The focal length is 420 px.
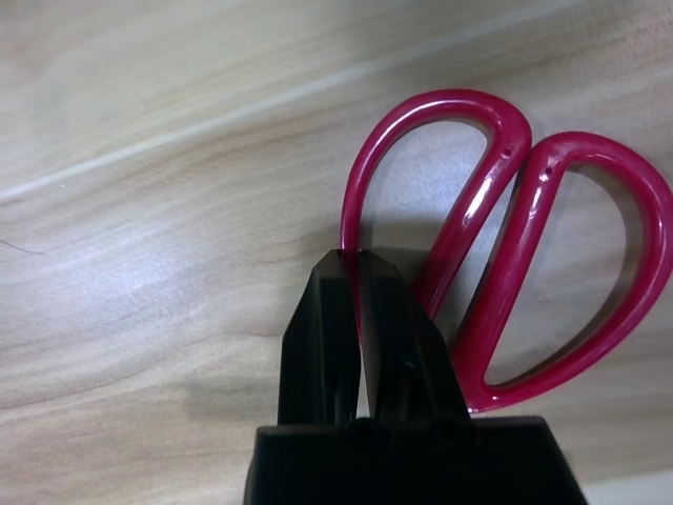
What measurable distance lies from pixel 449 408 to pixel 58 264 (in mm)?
153

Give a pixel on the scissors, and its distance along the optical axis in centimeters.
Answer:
(478, 216), 12.1 centimeters

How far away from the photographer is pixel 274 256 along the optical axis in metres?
0.15

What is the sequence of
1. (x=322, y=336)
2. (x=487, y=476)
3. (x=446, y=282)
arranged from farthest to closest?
1. (x=446, y=282)
2. (x=322, y=336)
3. (x=487, y=476)

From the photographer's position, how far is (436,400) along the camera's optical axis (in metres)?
0.08

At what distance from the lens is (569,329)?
136 mm

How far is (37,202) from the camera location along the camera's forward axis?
0.507 feet

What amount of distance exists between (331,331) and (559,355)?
0.09m

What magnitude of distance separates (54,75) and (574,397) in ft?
0.71

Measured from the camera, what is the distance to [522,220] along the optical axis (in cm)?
11.9

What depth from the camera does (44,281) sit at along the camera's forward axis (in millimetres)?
159

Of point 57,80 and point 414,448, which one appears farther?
point 57,80

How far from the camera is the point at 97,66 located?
14.1 centimetres

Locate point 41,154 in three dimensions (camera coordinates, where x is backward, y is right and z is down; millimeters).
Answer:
(-151, -108, -37)

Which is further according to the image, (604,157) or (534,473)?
(604,157)

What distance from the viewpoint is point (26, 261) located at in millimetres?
159

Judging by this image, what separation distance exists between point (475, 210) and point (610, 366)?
78 millimetres

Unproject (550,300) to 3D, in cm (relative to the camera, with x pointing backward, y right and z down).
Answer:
(-13.2, 6.9, 1.4)
